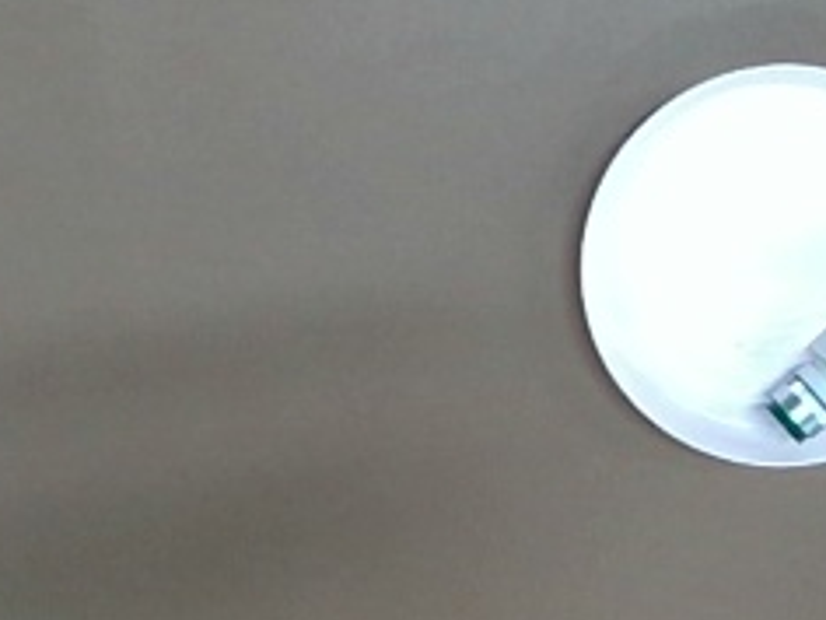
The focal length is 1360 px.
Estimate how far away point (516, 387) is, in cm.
64.3
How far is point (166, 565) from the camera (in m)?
0.655
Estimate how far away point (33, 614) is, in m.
0.659
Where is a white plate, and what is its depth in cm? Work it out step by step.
Position in the image: (782, 197)
Edges: (784, 68), (784, 464)
Size in pixels = 464 − 68 = 396 px
Actual size ≈ 18.2 cm
Distance from the camera = focal length × actual size ÷ size in pixels = 1360 × 18.2 ÷ 396 = 62.5 cm
